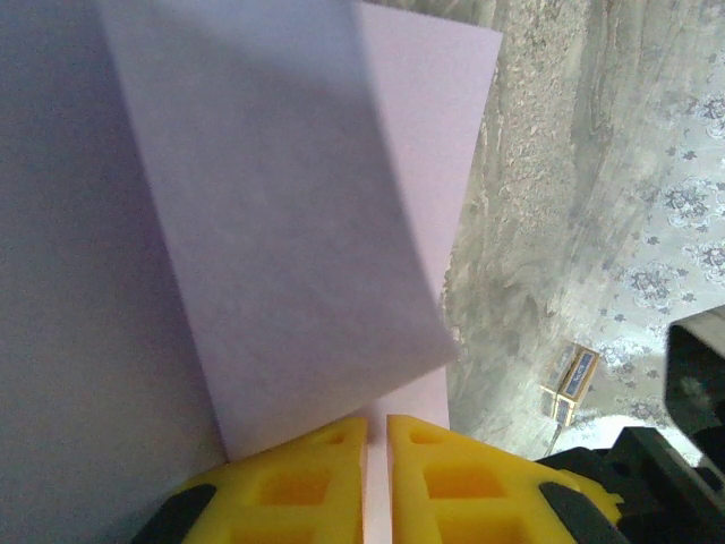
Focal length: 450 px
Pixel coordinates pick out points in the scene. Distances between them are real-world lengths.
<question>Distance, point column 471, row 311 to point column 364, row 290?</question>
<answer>6.5 centimetres</answer>
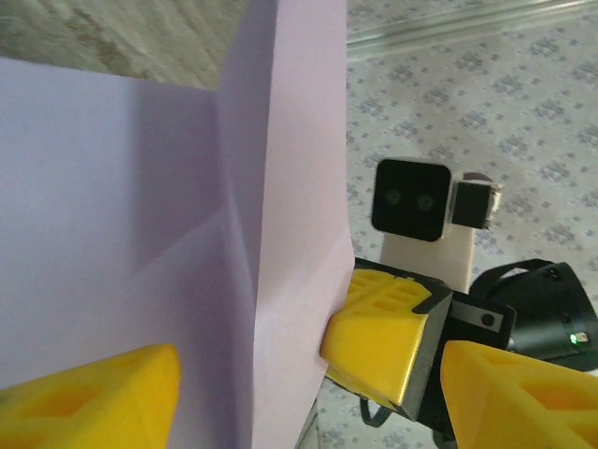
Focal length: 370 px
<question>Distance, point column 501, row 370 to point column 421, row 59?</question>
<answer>76.7 centimetres</answer>
